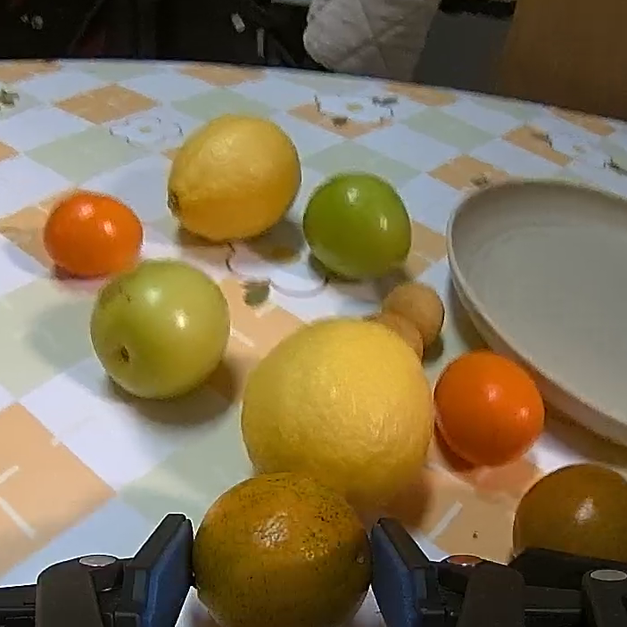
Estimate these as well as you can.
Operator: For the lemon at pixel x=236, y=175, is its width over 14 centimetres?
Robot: No.
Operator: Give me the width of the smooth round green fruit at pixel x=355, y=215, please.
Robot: 5 centimetres.
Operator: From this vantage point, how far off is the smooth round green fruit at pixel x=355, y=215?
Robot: 27 centimetres.
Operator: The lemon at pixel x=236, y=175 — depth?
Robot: 27 centimetres.
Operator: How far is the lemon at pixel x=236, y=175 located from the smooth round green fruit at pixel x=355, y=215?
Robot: 5 centimetres.
